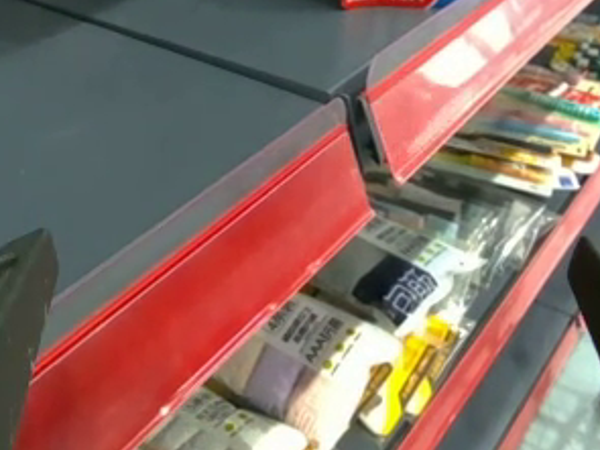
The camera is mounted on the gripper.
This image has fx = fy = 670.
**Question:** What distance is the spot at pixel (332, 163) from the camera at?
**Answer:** 25.2 centimetres.

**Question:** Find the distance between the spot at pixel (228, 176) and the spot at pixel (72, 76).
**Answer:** Just about 10.7 centimetres.

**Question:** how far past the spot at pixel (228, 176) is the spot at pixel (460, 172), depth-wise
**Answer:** Roughly 69.9 centimetres.

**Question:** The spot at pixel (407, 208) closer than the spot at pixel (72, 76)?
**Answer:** no

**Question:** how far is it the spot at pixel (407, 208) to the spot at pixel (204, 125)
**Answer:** About 59.9 centimetres apart.

